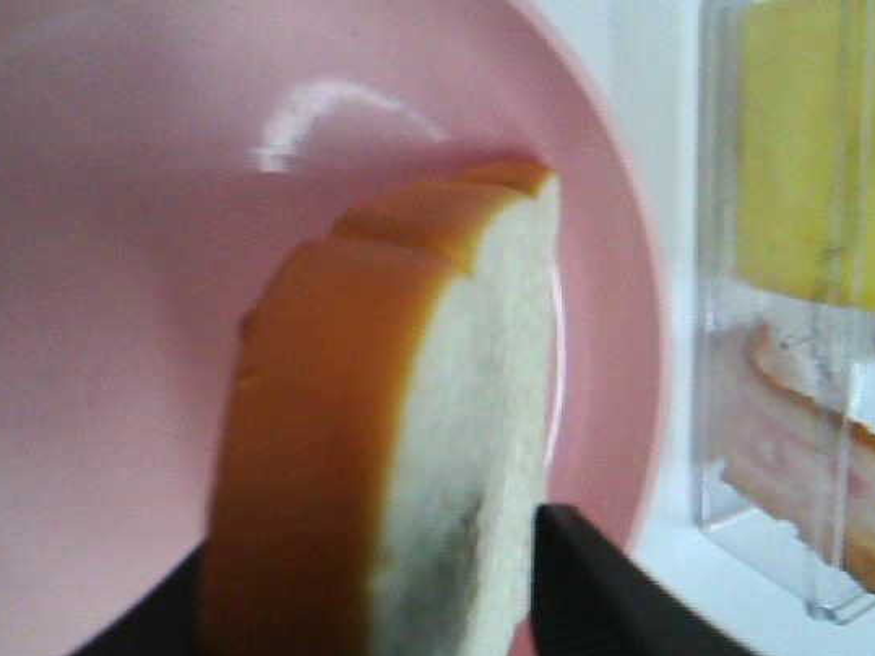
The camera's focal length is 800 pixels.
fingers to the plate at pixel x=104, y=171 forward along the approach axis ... 51 mm.
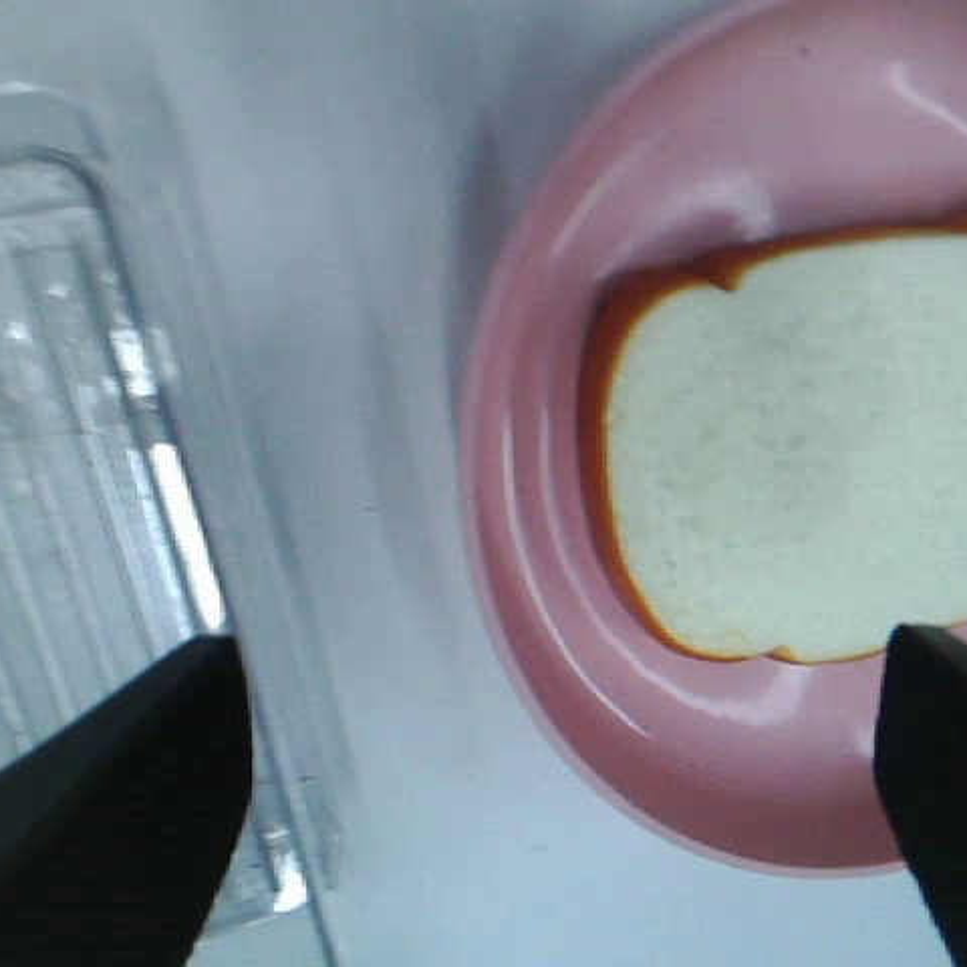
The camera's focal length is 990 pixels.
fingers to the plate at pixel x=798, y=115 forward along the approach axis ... 143 mm.
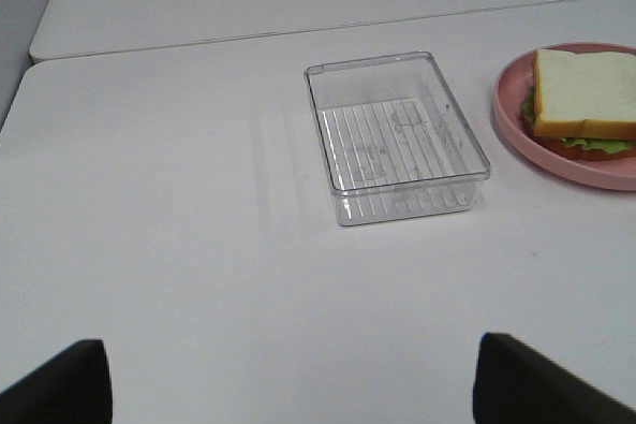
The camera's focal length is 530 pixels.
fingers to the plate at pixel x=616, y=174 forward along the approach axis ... 340 mm.
